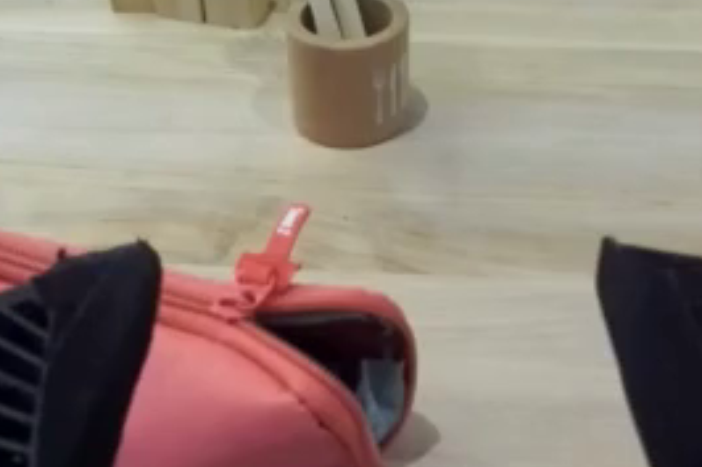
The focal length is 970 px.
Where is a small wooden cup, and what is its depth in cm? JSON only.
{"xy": [352, 93], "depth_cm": 44.5}
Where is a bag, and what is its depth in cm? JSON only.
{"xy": [275, 383], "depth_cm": 25.5}
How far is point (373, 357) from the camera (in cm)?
30.3
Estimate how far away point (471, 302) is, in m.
0.389
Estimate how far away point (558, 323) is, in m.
0.379
